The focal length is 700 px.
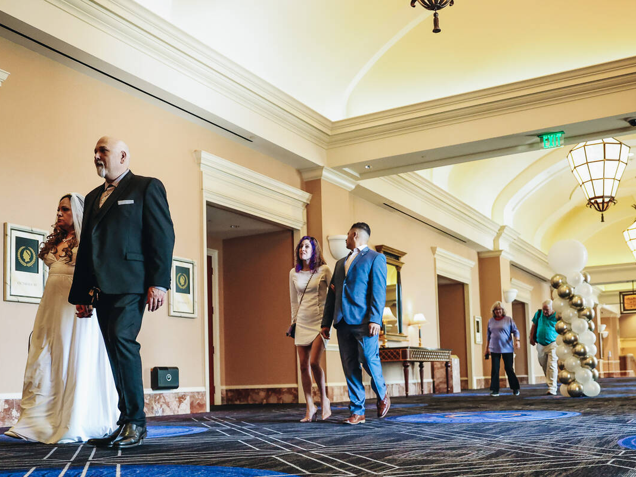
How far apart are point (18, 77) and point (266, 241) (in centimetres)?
460

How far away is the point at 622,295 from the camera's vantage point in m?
25.1

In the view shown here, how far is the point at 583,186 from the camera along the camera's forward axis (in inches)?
409

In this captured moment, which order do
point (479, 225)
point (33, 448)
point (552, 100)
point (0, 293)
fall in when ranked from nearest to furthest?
point (33, 448) → point (0, 293) → point (552, 100) → point (479, 225)

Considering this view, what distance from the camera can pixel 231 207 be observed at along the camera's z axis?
26.0 ft

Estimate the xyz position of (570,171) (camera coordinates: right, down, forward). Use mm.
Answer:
(5531, -1471, 15478)

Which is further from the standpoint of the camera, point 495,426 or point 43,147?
point 43,147

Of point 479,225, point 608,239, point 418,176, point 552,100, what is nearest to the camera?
point 552,100

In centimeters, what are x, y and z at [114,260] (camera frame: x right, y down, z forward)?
(-94, 10, 324)

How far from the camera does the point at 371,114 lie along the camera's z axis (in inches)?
356

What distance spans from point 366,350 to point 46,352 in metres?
2.06

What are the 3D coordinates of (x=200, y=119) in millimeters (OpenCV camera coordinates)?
(-1252, -1268, 7512)

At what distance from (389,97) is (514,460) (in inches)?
296

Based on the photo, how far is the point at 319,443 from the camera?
3.49m

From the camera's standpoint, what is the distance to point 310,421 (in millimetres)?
5137

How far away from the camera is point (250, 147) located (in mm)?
8396

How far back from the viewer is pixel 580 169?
408 inches

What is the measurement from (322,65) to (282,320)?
3.36 metres

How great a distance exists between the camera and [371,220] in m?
11.0

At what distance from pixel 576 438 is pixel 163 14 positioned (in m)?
5.55

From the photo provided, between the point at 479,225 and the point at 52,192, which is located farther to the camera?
the point at 479,225

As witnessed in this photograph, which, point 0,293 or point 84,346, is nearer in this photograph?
point 84,346

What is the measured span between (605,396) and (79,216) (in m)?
6.60
